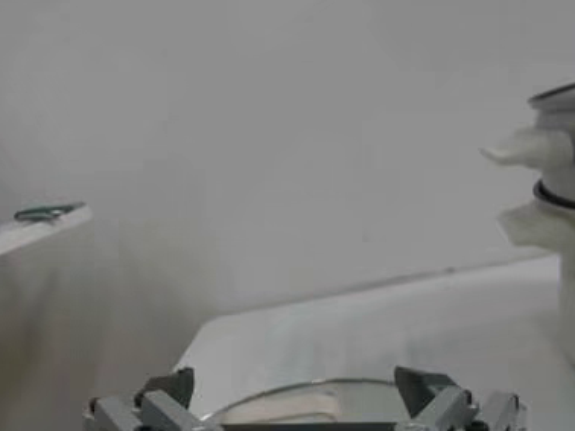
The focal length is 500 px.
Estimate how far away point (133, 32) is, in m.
0.687
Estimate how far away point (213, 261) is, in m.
0.764
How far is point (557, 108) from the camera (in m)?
0.331
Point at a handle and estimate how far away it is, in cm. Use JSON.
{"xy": [536, 148], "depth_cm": 33.6}
